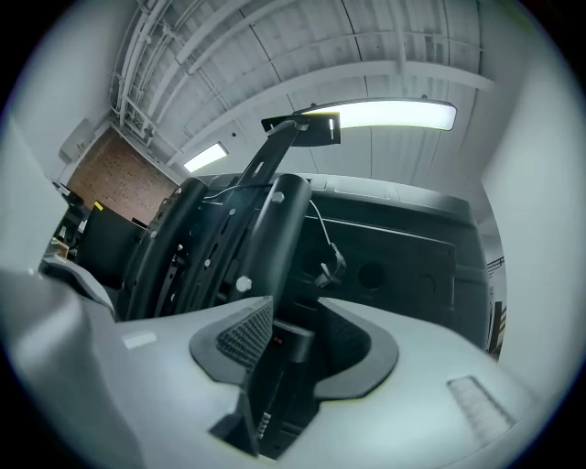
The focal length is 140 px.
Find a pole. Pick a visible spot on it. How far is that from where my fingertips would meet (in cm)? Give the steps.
Where the fingertips would meet: pixel (286, 295), depth ≈ 10.7 cm
Pole: pixel (275, 238), depth ≈ 12.5 cm
Forward = object depth - fingertip depth = 12.5 - 10.7 = 1.8 cm
Right of the fingertips ≈ -1.1 cm
Down from the fingertips ≈ -4.6 cm
Straight-line distance = sqrt(forward^2 + right^2 + down^2) = sqrt(1.8^2 + (-1.1)^2 + (-4.6)^2) = 5.1 cm
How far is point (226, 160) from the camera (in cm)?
208.7
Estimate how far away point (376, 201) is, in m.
0.280
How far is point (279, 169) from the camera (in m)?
2.002
